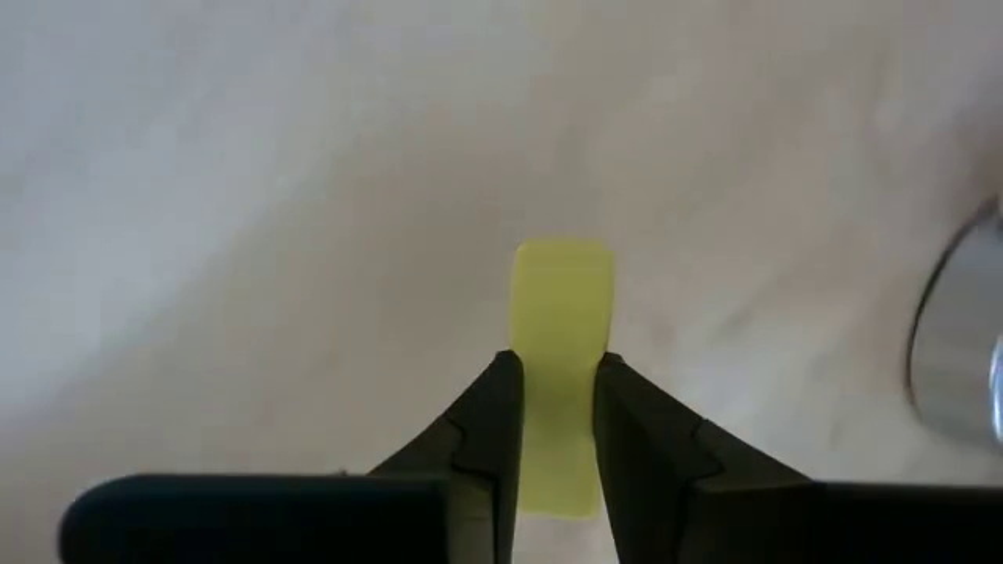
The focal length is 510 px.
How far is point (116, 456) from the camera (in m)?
0.16
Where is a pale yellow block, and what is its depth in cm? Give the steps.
Location: (561, 273)
Edge pixels: (549, 513), (564, 239)
Apparent size = √((564 - 549)² + (513 - 239)²) = 274 px
Actual size ≈ 5.8 cm
Distance from the camera = focal length · actual size / apparent size = 510 · 5.8 / 274 = 10.8 cm
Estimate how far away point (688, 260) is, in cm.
19.6
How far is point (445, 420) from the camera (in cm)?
7.3
